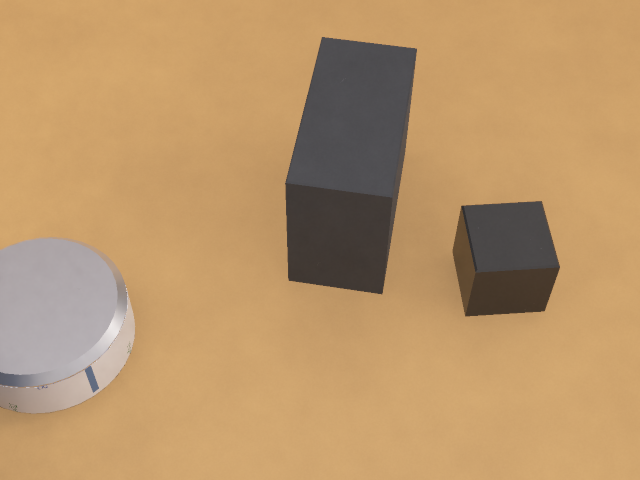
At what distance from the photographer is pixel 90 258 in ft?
1.59

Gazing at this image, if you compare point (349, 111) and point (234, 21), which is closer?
point (349, 111)

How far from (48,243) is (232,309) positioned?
0.10m

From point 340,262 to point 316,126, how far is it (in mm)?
71

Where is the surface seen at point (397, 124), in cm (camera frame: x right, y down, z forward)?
(3.7, -5.6, 47.6)

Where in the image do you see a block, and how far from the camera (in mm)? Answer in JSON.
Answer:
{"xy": [504, 258], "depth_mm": 478}

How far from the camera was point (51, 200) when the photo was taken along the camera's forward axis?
55.1cm

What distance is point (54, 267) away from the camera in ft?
1.58

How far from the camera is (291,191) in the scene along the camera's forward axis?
1.506 feet

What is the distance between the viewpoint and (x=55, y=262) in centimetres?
48.3

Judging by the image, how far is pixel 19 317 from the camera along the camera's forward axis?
464mm

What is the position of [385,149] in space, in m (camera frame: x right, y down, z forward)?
(0.031, -0.043, 0.467)

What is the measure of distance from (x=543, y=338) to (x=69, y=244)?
243 millimetres

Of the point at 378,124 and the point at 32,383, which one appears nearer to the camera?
the point at 32,383

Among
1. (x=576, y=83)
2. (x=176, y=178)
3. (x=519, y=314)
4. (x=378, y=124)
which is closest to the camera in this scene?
(x=378, y=124)

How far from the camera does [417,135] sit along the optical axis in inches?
22.94

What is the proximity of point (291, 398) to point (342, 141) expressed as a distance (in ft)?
0.41

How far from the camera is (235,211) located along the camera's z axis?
54.7cm
